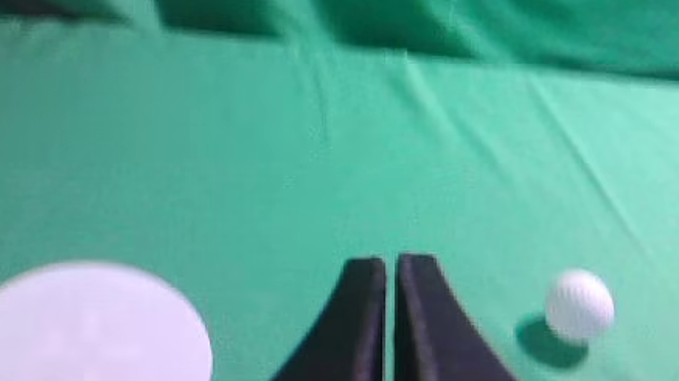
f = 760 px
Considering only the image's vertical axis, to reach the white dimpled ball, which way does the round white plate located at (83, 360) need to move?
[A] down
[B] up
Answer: B
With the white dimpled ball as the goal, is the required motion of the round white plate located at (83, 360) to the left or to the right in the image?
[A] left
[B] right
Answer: B
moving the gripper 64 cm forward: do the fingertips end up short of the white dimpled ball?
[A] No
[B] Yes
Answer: A
